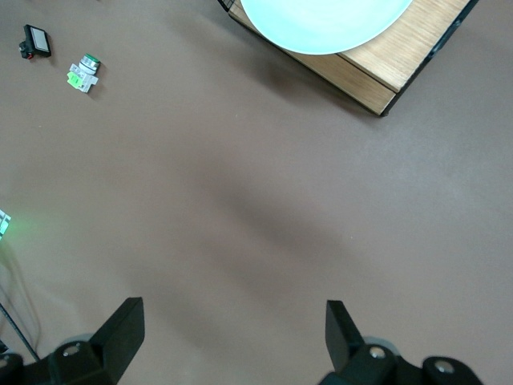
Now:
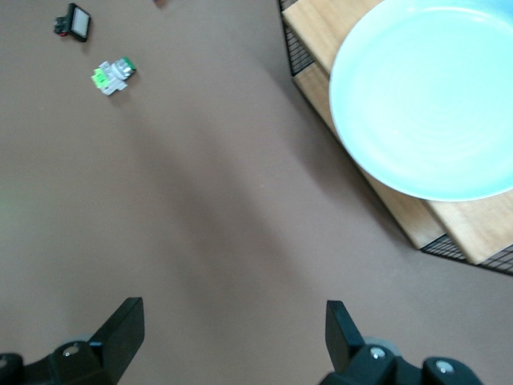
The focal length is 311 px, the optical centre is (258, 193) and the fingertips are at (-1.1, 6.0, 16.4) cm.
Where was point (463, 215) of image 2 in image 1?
[376, 56]
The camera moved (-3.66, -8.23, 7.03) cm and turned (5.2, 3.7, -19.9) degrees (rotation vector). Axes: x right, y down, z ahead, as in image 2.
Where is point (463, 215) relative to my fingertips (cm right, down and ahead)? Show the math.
Match in image 1: (376, 56)
Lens distortion: small
With the camera's turn undone = (376, 56) rotated by (-5.2, -3.7, 19.9) degrees = (383, 133)
Parallax in y = 133 - 215 = -82 px
Pixels from centre = 133 - 193 = -60 px
Depth = (focal length * move down - pixels from centre * move ahead) / parallax = (311 * (-8.23) - (-60) * 7.03) / (-82) = (-2559.53 - (-421.8)) / (-82) = -2137.73 / (-82) = 26.1 cm
Right of the camera ≈ 17.4 cm
Down from the camera ≈ 1.8 cm
Offset = (right, down, depth) - fingertips = (17.4, 1.8, 26.1) - (-1.1, 6.0, 16.4) = (18.5, -4.2, 9.7) cm
Would the fingertips close on that exact spot? no
